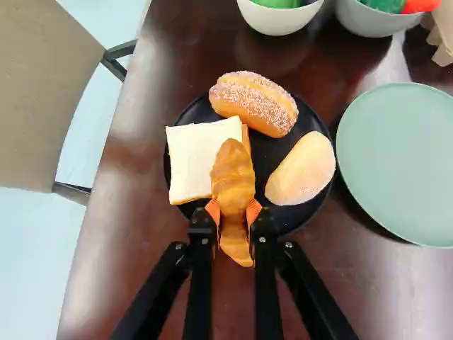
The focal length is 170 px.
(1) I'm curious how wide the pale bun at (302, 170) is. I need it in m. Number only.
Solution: 0.062
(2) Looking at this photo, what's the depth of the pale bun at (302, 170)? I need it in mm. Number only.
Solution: 206
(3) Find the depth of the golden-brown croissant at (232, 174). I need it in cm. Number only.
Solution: 17.1
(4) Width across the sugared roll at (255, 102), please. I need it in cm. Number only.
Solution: 6.9
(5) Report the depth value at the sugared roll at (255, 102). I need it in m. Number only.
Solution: 0.227
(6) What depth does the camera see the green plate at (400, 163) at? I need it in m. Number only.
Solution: 0.251
